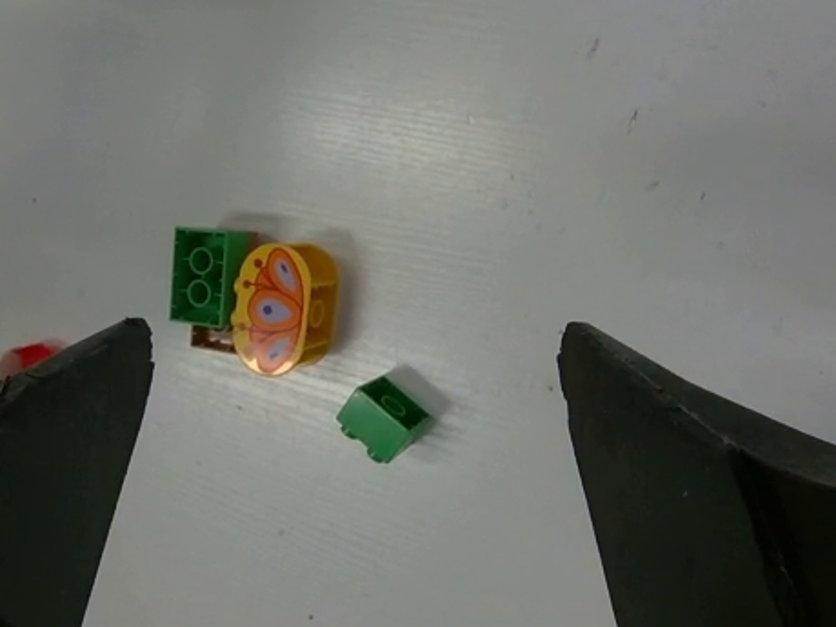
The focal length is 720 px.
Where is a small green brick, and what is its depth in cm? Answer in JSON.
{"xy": [382, 417], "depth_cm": 31.8}
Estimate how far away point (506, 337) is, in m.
0.328
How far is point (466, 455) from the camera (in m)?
0.336
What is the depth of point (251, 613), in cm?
38.0
